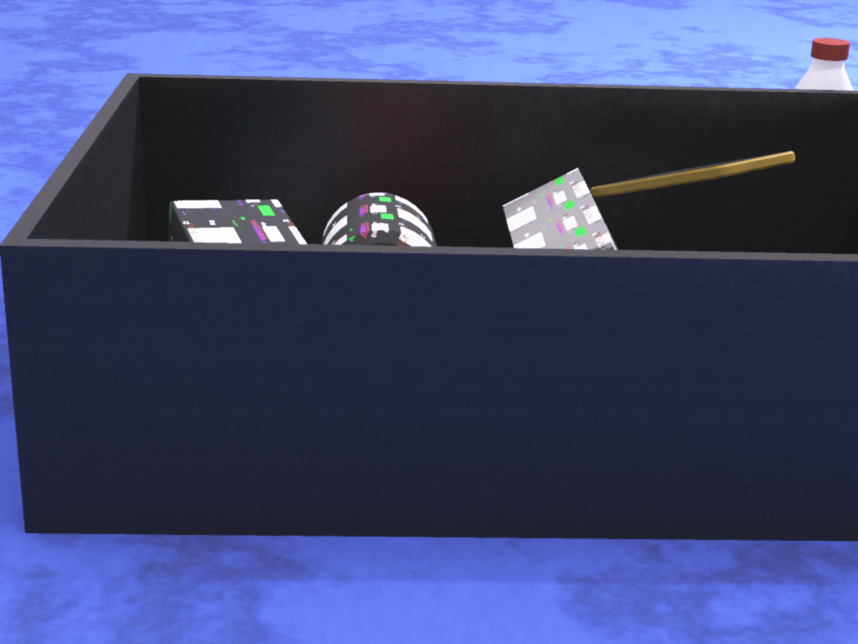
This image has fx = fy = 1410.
The scene depth at the phone at column 694, row 174 is 0.950 m.
Measured from the camera, point column 834, row 153 is 1.124 m away.
Of point column 197, row 534 and point column 546, row 106, the camera is farther from point column 546, row 106.
The image puts point column 722, row 630 at a depth of 0.722 m.
